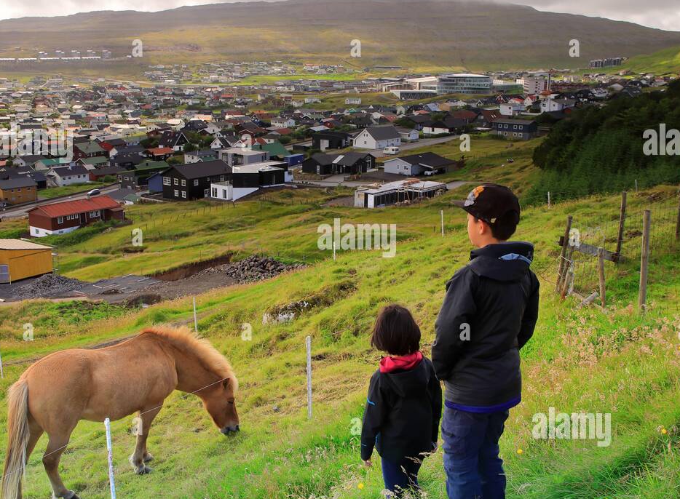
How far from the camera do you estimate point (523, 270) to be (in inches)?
150

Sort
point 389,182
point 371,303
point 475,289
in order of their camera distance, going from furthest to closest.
point 389,182
point 371,303
point 475,289

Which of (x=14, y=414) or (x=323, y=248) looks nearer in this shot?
(x=14, y=414)

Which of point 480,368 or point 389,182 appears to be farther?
point 389,182

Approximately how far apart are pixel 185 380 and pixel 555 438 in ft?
18.4

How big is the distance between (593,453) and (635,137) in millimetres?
37967

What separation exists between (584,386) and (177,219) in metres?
57.7

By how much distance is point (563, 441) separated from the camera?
16.8 feet

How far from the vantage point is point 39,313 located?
28.9 metres

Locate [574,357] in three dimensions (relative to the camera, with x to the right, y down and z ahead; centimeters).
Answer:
(312, 144, 832)

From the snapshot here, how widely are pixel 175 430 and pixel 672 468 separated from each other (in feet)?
25.7

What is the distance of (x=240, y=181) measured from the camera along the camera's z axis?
74032 millimetres

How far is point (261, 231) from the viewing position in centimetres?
4929

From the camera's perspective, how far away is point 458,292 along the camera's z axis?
3.78 m

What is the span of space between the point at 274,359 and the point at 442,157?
2563 inches

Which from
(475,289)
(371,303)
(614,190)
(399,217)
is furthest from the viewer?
(399,217)

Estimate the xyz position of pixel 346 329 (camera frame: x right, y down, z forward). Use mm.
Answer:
(166, 1887, 14966)

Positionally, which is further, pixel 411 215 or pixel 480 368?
pixel 411 215

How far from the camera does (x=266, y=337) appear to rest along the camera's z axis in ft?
53.4

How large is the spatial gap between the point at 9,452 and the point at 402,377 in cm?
540

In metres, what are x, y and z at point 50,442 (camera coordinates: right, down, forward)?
(-3.49, 2.33, 7.68)

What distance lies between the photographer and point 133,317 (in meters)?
24.8

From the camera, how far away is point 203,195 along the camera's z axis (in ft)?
249
